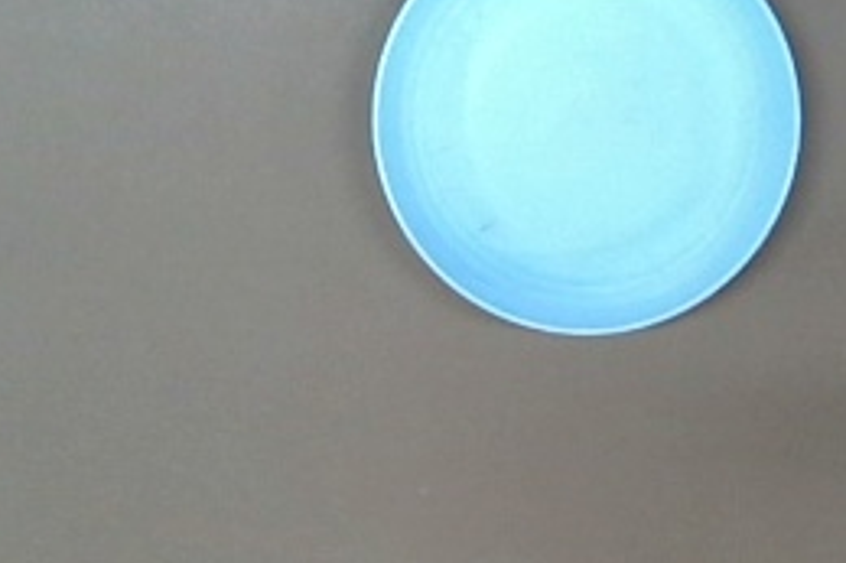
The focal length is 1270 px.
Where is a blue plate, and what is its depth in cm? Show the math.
Position in the image: (584, 112)
Edges: (375, 120), (798, 120)
Size in the image = 798 - 375 = 423 px
True size: about 19.9 cm
Depth = focal length * true size / size in the image = 1270 * 19.9 / 423 = 59.7 cm
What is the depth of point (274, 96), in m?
0.614
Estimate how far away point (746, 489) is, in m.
0.641
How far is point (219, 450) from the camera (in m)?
0.648
